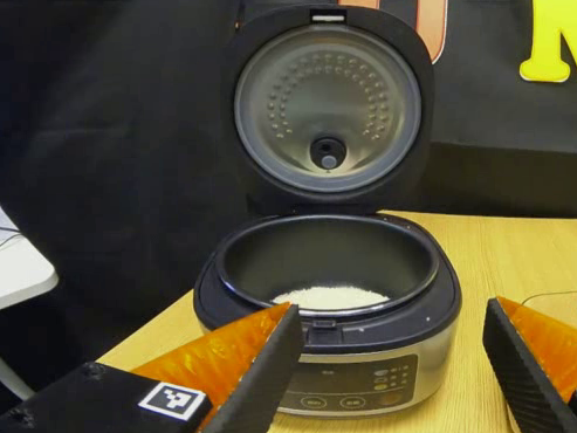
Is the little white rice at pixel [329, 297] less than 200 mm away from where the picture was taken? (Y/N)
=> N
Point [575, 320] and point [576, 112]: which one is nearer to the camera? Reply in plain English.
=> Point [575, 320] is closest.
How much more distant from the viewpoint is point [97, 143] than point [280, 424] (millimeters)? Reply in plain English.
=> Just about 543 mm.
What is the distance between the camera and point [244, 396] (millimeters)? Reply in plain English.
=> The camera is 93 mm from point [244, 396].
How far are the little white rice at pixel [329, 297] and point [280, 424] from each other (millimeters)? Reply in plain English.
=> Best guess: 158 mm.
Of point [252, 251] and point [143, 288], which has the smaller depth? Reply in plain English.
=> It looks like point [252, 251] is nearer.
Measure point [576, 112] to point [252, 251], straight line. Measure in millimeters. Reply in plain English.
=> It comes to 676 mm.
